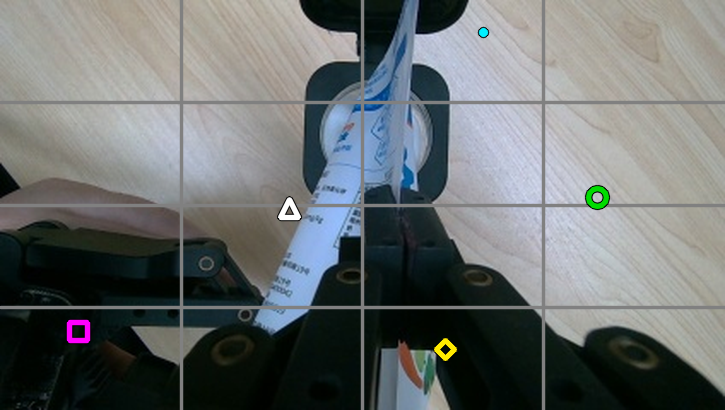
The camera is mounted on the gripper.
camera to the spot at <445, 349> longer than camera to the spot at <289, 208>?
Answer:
no
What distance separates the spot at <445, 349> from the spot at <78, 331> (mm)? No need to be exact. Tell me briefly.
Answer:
They're about 114 millimeters apart.
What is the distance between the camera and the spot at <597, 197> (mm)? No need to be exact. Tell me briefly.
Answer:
Roughly 271 millimeters.
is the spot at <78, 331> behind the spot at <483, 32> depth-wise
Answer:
no
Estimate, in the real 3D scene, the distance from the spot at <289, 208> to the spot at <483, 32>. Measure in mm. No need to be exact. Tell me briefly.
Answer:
I get 190 millimeters.
